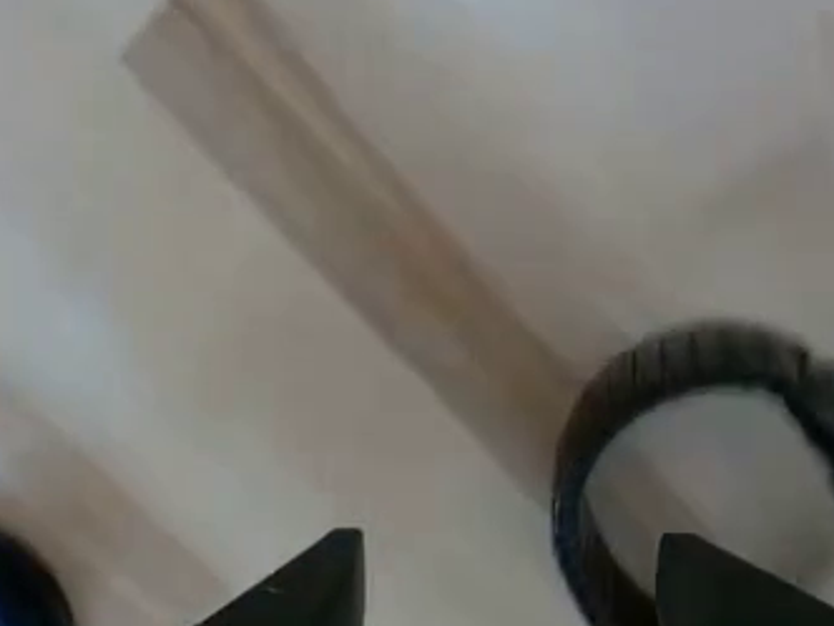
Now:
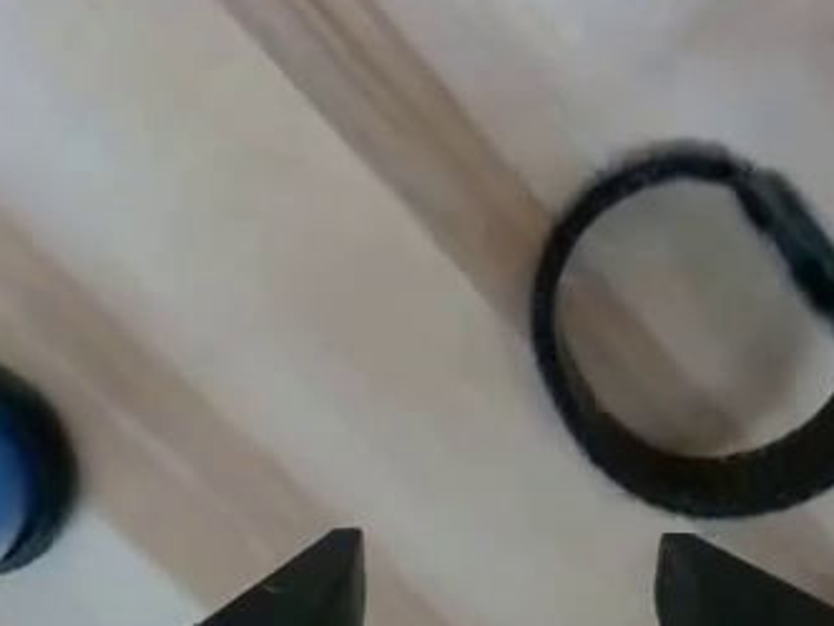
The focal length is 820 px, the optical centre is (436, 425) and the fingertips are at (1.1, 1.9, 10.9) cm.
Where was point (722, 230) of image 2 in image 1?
[769, 424]
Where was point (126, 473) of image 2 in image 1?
out of view
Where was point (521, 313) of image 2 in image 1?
[542, 485]
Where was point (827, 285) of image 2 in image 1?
out of view
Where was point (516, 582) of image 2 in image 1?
out of view
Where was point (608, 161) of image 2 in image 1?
[644, 339]
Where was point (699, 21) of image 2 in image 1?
[746, 186]
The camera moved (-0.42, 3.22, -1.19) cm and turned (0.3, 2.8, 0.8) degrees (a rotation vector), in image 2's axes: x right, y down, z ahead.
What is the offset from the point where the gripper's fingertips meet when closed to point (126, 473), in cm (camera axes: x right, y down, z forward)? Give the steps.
In image 1: out of view, so can't triangulate
Depth by eye ≈ 16.7 cm
Right of the camera = (x − centre x) × depth ÷ focal length = (126 − 436) × 16.7 ÷ 820 = -6.3 cm
Down from the camera = (y − centre y) × depth ÷ focal length = (473 − 425) × 16.7 ÷ 820 = 1.0 cm
Offset = (right, down, depth) − fingertips = (-6.3, 1.0, 16.7) − (1.1, 1.9, 10.9) = (-7.4, -0.9, 5.8) cm
Between the fingers? no
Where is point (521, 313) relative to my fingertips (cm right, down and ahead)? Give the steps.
In image 1: (542, 485)
Lens distortion: small
Corrected for the turn = (542, 485) rotated by (-0.3, -2.8, -0.8) degrees = (502, 488)
Parallax in y = 488 − 313 = 175 px
Pixels from centre = 488 − 425 = 63 px
Depth = (focal length × move down − pixels from centre × move ahead) ÷ parallax = (820 × 3.22 − 63 × (-1.19)) ÷ 175 = (2640.4 − (-74.97)) ÷ 175 = 2715.37 ÷ 175 = 15.5 cm
Right of the camera = (x − centre x) × depth ÷ focal length = (521 − 436) × 15.5 ÷ 820 = 1.6 cm
Down from the camera = (y − centre y) × depth ÷ focal length = (313 − 425) × 15.5 ÷ 820 = -2.1 cm
Offset = (right, down, depth) − fingertips = (1.6, -2.1, 15.5) − (1.1, 1.9, 10.9) = (0.5, -4.0, 4.6) cm
Between the fingers? no
